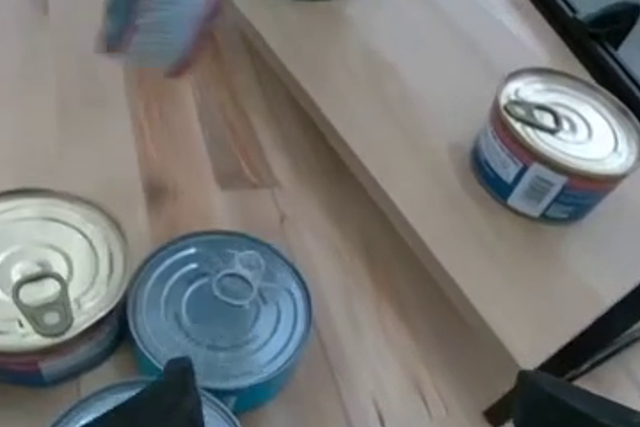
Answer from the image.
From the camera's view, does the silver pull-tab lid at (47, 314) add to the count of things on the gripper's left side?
Yes.
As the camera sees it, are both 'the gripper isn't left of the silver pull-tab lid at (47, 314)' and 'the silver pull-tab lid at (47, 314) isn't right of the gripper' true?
Yes.
